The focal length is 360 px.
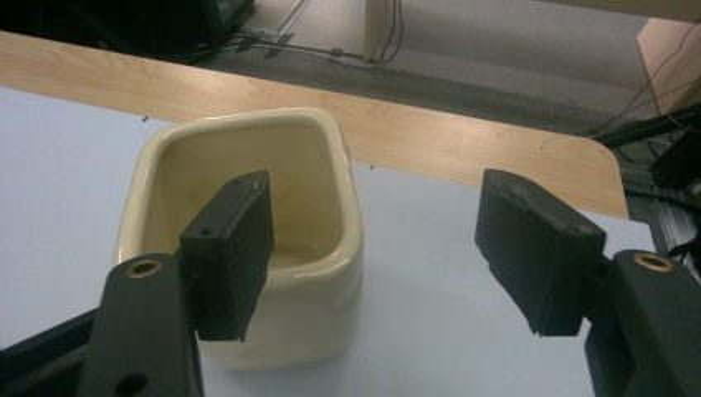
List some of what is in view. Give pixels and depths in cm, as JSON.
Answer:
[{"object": "cup", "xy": [290, 298], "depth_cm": 11.0}]

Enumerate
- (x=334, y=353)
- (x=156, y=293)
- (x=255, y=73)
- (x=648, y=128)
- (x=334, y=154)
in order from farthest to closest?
(x=255, y=73), (x=648, y=128), (x=334, y=353), (x=334, y=154), (x=156, y=293)

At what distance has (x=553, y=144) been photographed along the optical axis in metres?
0.33

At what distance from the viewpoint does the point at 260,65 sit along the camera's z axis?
1.54 metres

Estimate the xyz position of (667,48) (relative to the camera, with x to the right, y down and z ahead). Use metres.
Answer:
(1.314, -0.619, 1.481)

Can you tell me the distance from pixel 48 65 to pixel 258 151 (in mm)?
388

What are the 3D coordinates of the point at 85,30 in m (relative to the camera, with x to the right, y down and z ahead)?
(-0.940, -0.595, 1.265)

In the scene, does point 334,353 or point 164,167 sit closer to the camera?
point 164,167

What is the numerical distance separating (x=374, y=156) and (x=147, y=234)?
216 millimetres

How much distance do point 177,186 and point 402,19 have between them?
190.5 centimetres

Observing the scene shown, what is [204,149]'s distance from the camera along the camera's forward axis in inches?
6.23

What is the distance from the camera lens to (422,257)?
0.24m

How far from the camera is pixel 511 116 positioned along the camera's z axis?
4.528 feet

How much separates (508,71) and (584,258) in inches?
67.36

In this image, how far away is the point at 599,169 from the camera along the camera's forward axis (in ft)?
1.03

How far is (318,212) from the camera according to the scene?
0.20 metres

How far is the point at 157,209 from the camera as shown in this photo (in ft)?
0.47

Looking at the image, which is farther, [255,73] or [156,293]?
[255,73]
